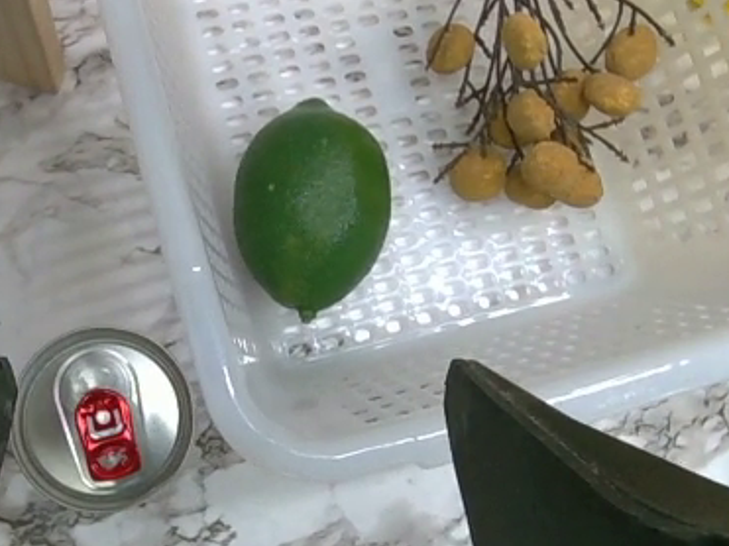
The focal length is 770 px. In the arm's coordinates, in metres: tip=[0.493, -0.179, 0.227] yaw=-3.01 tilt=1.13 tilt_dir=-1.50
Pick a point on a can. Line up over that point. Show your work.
Can: pixel (103, 413)
Spot straight below the gripper: (204, 413)
Gap right in the picture ~ -0.028 m
Gap up in the picture ~ 0.000 m
Picture right, in the arm's axes = (cos(yaw), sin(yaw)) = (cos(-3.01), sin(-3.01)) = (-0.991, -0.131)
Picture up, in the arm's axes = (-sin(yaw), cos(yaw)) = (0.131, -0.991)
Move = gap right * picture right + gap up * picture up = -0.028 * (-0.991, -0.131) + 0.000 * (0.131, -0.991) = (0.028, 0.004) m
Goal = tip + move = (0.493, -0.179) + (0.028, 0.004) = (0.521, -0.175) m
Distance to move = sqrt(0.028**2 + 0.004**2) = 0.028 m
Lined up to begin with (within 0.02 m)? 0.028 >= 0.02, so no
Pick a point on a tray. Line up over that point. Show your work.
Tray: pixel (195, 42)
Spot straight below the gripper: (204, 413)
Gap right in the picture ~ 0.000 m
Gap up in the picture ~ 0.191 m
Picture right, in the arm's axes = (cos(yaw), sin(yaw)) = (cos(-3.01), sin(-3.01)) = (-0.991, -0.131)
Picture up, in the arm's axes = (-sin(yaw), cos(yaw)) = (0.131, -0.991)
Move = gap right * picture right + gap up * picture up = 0.000 * (-0.991, -0.131) + 0.191 * (0.131, -0.991) = (0.025, -0.189) m
Goal = tip + move = (0.493, -0.179) + (0.025, -0.189) = (0.518, -0.368) m
Distance to move = sqrt(0.025**2 + (-0.189)**2) = 0.191 m
Lined up to begin with (within 0.02 m)? 0.191 >= 0.02, so no
